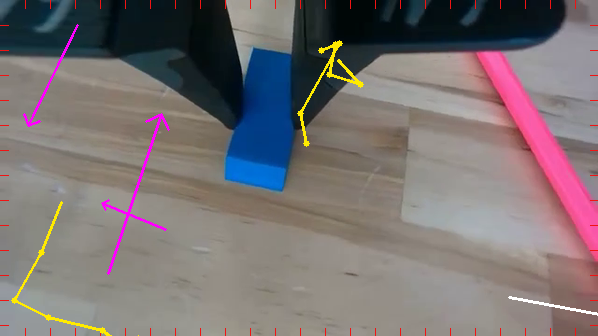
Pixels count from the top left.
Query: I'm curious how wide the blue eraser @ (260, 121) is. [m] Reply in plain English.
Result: 0.016 metres or so.
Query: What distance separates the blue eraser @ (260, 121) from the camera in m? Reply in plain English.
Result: About 0.097 metres from the camera.
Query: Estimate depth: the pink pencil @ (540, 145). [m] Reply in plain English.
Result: Depth: 0.099 metres.
